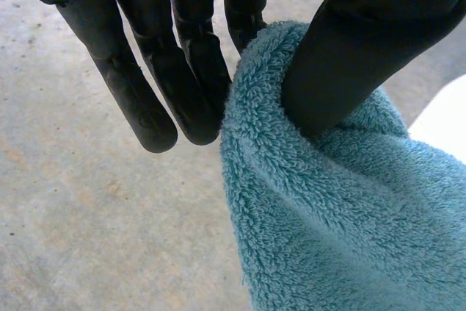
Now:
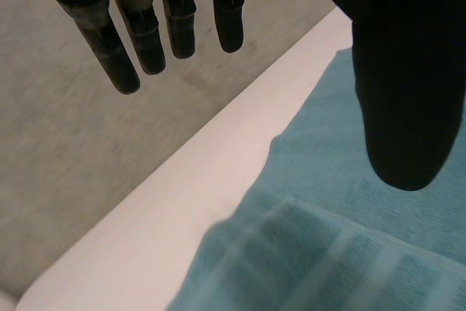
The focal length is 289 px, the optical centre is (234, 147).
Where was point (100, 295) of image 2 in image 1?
out of view
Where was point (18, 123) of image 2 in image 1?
[143, 259]
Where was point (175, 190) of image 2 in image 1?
out of view
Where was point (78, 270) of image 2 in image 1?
out of view
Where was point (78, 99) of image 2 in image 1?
[192, 232]
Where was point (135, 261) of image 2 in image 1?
out of view
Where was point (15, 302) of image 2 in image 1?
out of view
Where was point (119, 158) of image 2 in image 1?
[228, 289]
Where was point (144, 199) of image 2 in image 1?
out of view
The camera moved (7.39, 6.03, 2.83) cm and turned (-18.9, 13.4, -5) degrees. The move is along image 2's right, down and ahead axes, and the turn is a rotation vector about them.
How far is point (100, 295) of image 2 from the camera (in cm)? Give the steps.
In image 1: out of view, so can't triangulate
Depth ≈ 41.8 cm
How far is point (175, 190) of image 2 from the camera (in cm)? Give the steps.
In image 1: out of view, so can't triangulate
Depth ≈ 53.8 cm
